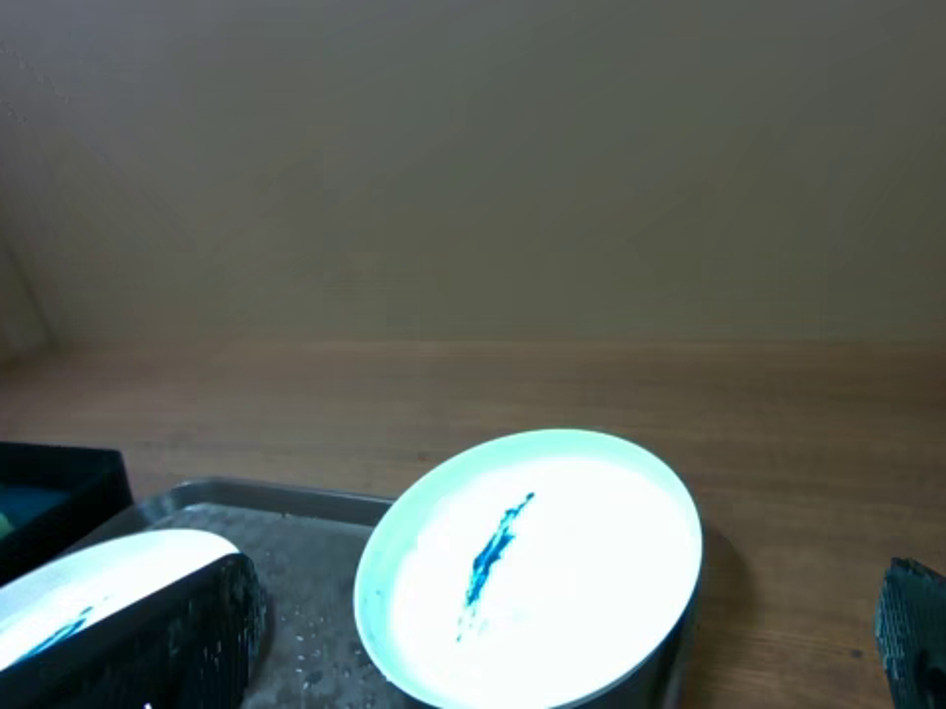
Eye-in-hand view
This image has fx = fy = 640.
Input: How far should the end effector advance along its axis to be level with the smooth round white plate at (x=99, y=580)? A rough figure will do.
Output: 9 inches
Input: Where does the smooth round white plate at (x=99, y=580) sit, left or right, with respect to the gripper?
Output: left
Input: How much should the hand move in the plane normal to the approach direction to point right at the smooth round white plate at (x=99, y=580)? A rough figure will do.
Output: left: 11 inches, down: 9 inches
